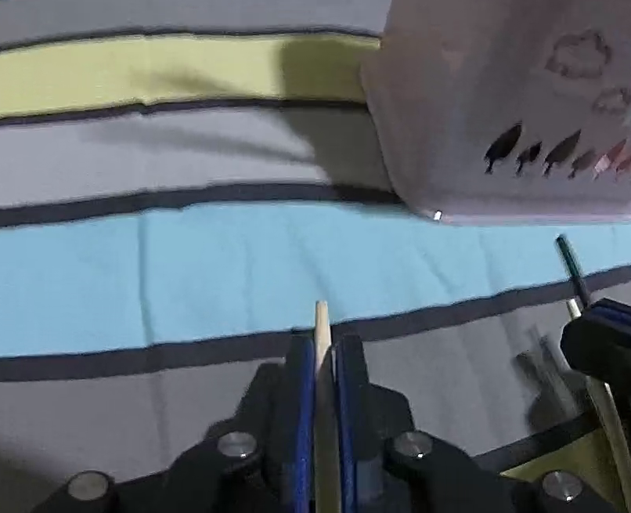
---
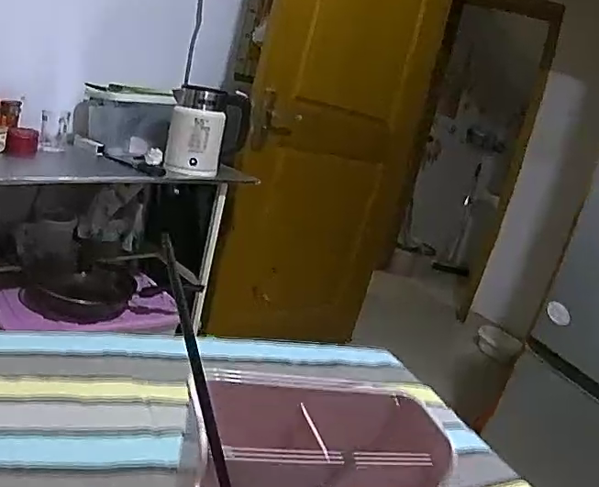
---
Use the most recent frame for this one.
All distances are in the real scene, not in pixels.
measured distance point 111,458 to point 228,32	175.0 centimeters
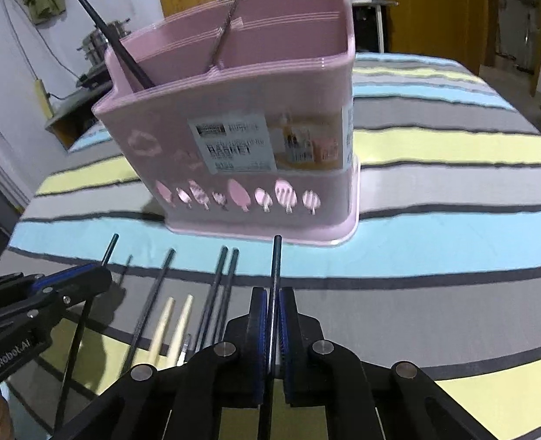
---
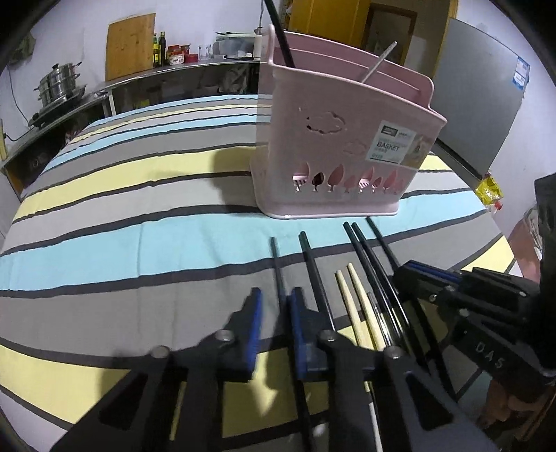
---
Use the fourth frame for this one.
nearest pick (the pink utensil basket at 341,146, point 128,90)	the pink utensil basket at 341,146
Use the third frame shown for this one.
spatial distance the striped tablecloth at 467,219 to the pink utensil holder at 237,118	15.5 centimeters
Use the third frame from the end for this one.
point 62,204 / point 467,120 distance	319.8 centimeters
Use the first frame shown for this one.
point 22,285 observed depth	13.1 centimeters
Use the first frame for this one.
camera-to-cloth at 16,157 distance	15.3 centimeters
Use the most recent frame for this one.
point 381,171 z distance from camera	14.9 centimeters
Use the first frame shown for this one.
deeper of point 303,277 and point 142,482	point 303,277
